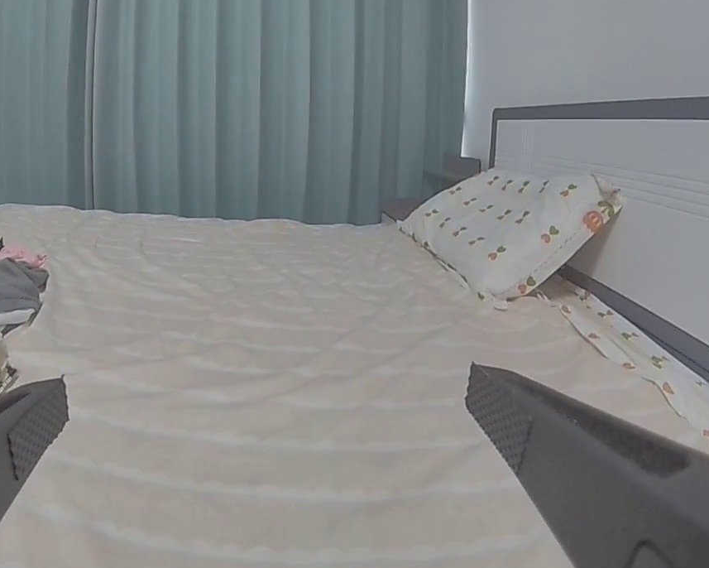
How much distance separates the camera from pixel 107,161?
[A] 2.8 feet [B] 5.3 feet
B
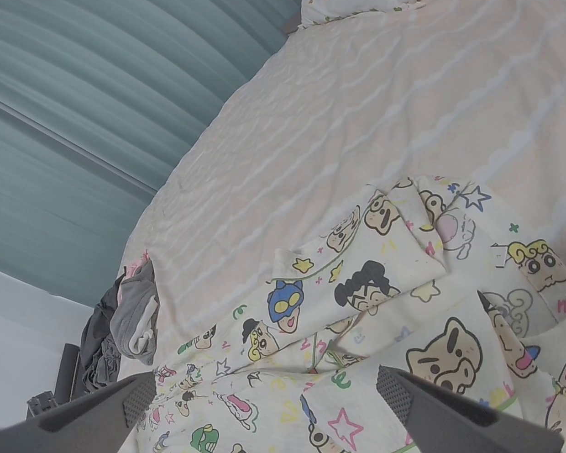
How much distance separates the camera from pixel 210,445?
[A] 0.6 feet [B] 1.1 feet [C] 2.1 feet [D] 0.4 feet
A
